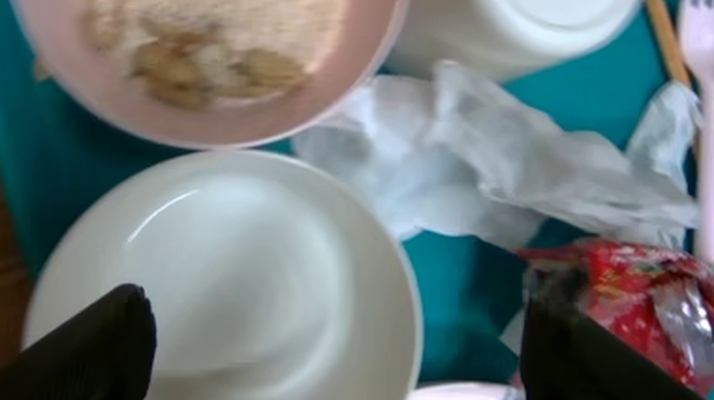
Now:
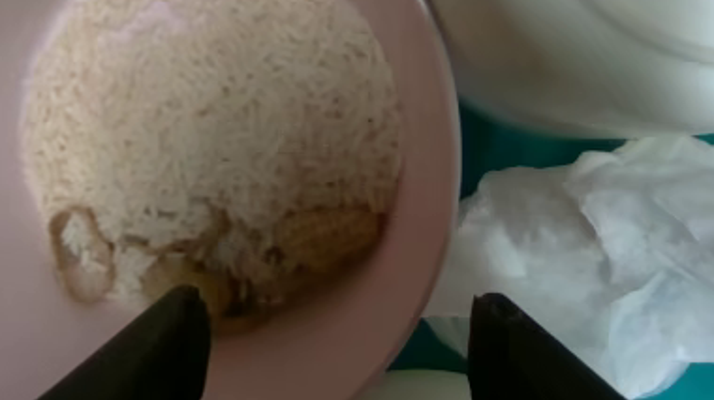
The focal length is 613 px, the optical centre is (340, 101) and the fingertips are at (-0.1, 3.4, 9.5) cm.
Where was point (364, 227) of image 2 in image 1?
[296, 74]
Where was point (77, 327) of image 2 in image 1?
[84, 62]
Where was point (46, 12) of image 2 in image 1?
out of view
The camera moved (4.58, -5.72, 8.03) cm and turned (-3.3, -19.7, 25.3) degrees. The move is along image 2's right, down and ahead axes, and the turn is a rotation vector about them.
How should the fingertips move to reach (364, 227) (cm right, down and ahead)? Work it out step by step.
In image 1: (296, 74)
Lens distortion: small
With the camera's turn undone = (296, 74) rotated by (3.3, 19.7, -25.3) degrees = (488, 13)
Shift in y = 13 − 227 = -214 px
Pixels from centre = 13 − 101 = -88 px
Depth = (focal length × move down − pixels from centre × move ahead) / shift = (613 × (-5.72) − (-88) × 8.03) / (-214) = (-3506.36 − (-706.64)) / (-214) = -2799.72 / (-214) = 13.1 cm
Right of the camera = (x − centre x) × depth / focal length = (364 − 340) × 13.1 / 613 = 0.5 cm
Down from the camera = (y − centre y) × depth / focal length = (227 − 101) × 13.1 / 613 = 2.7 cm
From the fingertips = (right, down, depth) − fingertips = (0.5, 2.7, 13.1) − (-0.1, 3.4, 9.5) = (0.6, -0.7, 3.6) cm
Between the fingers? no
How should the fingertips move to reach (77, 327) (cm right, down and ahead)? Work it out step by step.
In image 1: (84, 62)
Lens distortion: small
With the camera's turn undone = (84, 62) rotated by (3.3, 19.7, -25.3) degrees = (302, 92)
Shift in y = 92 − 327 = -235 px
Pixels from centre = 92 − 101 = -9 px
Depth = (focal length × move down − pixels from centre × move ahead) / shift = (613 × (-5.72) − (-9) × 8.03) / (-235) = (-3506.36 − (-72.27)) / (-235) = -3434.09 / (-235) = 14.6 cm
Right of the camera = (x − centre x) × depth / focal length = (77 − 340) × 14.6 / 613 = -6.3 cm
Down from the camera = (y − centre y) × depth / focal length = (327 − 101) × 14.6 / 613 = 5.4 cm
From the fingertips = (right, down, depth) − fingertips = (-6.3, 5.4, 14.6) − (-0.1, 3.4, 9.5) = (-6.2, 2.0, 5.1) cm
Between the fingers? no
